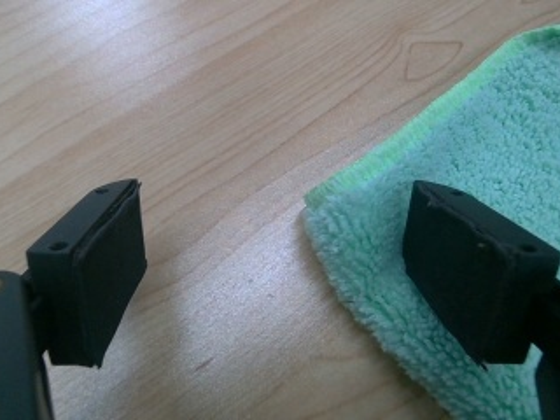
Query: What's the z-distance of the point at (258, 350) from the camera?
A: 19.6 centimeters B: 10.1 centimeters C: 5.2 centimeters
Result: B
Query: Is the point at (209, 356) farther from the camera than the point at (315, 123), or is it the other way around?
A: the point at (315, 123) B: the point at (209, 356)
Result: A
Query: Please give distance of the point at (181, 338) from the point at (427, 396).
A: 6.2 centimeters B: 12.7 centimeters
Result: A
Query: How far is the point at (427, 396) from where the picture was taken?
A: 9.0 centimeters B: 6.2 centimeters C: 13.1 centimeters D: 18.9 centimeters
Result: A
Query: Along the viewing direction, how far away is the point at (527, 212)?
A: 7.5 centimeters B: 10.8 centimeters C: 5.2 centimeters D: 15.6 centimeters
Result: B
Query: How far apart, point to point, are the point at (315, 123) and the point at (65, 356)?
A: 6.8 centimeters B: 10.1 centimeters C: 4.6 centimeters
Result: B
Query: Depth check: is the point at (65, 356) in front of the point at (181, 338) from the camera's point of view?
A: No B: Yes
Result: B
Query: How far do you reckon the point at (209, 356) is from the point at (258, 350) (cm)?
Result: 1.3 centimeters.
